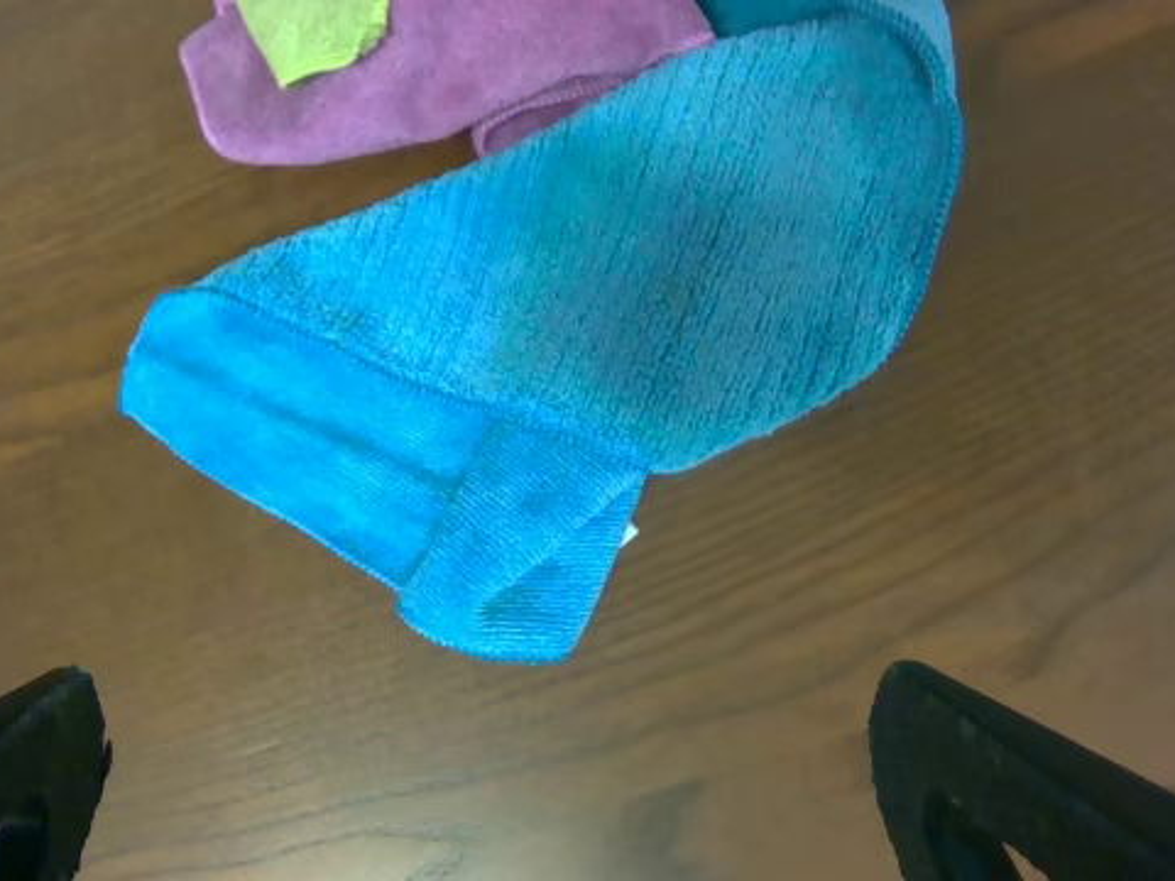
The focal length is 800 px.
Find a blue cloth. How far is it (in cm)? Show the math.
Position in the image: (436, 375)
Edge pixels: (287, 518), (960, 153)
Size in the image = √((960 − 287)² + (518 − 153)²) = 766 px
Actual size ≈ 24.7 cm
Depth = focal length × actual size / size in the image = 800 × 24.7 / 766 = 25.8 cm
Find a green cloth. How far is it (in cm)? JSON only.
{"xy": [304, 45], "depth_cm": 27.0}
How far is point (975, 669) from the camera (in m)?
0.234
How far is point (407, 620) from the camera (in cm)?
24.4
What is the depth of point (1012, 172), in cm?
26.0
